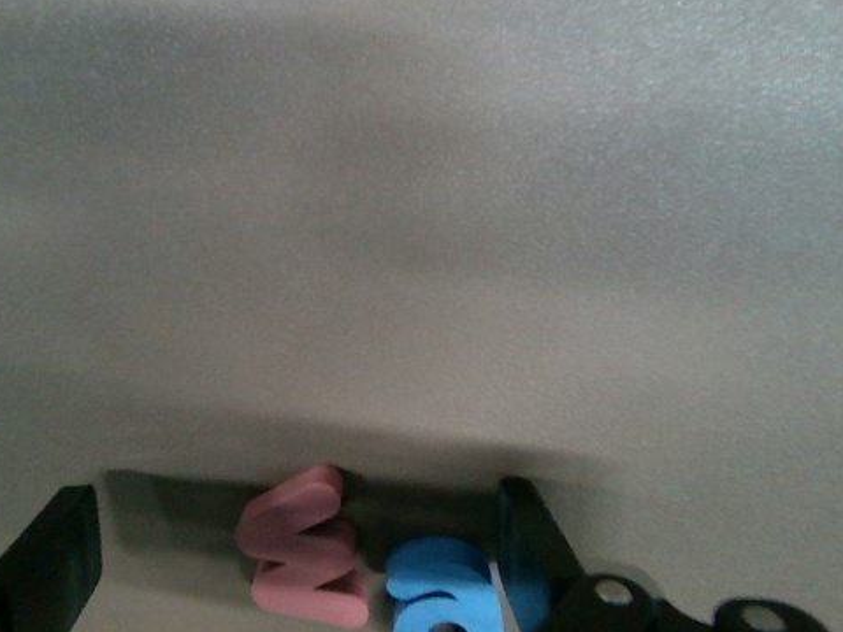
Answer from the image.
Point to the light blue letter, then give the depth in inches. If something is missing from the image, reply "absent". -> (445, 620), 5.6 inches
At which pixel can you see the pink-red letter, and how far away, in inches? If something is missing from the image, reply "absent". -> (304, 566), 5.7 inches
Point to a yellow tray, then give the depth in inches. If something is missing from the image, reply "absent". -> absent
